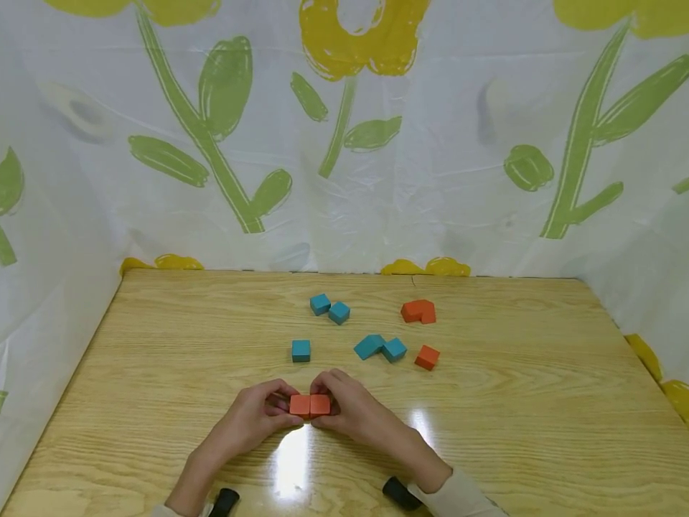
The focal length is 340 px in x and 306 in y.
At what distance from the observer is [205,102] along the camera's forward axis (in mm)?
445

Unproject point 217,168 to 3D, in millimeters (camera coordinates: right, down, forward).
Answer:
(-202, -159, 525)

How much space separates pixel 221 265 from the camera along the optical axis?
0.722 m

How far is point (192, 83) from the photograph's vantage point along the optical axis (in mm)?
428

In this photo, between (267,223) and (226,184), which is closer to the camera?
(226,184)

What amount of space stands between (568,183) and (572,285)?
292mm

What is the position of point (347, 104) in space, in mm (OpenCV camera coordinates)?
(4, -229, 452)

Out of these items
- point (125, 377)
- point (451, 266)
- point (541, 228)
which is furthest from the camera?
point (451, 266)

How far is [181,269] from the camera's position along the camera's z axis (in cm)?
71.2

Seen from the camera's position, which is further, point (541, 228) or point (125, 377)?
point (541, 228)

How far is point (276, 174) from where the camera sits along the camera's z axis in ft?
1.846

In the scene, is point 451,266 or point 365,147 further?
point 451,266

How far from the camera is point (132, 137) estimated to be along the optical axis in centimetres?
48.8

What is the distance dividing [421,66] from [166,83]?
33.6cm

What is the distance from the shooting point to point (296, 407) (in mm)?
495

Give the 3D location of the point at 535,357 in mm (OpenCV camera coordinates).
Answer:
(340, 196, 618)

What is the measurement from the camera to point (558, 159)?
1.824 feet

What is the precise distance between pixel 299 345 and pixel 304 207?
0.268 m

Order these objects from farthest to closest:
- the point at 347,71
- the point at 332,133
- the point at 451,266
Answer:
the point at 451,266, the point at 332,133, the point at 347,71

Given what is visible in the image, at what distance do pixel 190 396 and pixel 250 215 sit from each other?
0.344 m

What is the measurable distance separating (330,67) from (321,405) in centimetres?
51.7

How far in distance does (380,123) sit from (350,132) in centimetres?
4.4

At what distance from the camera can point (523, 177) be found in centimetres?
58.3
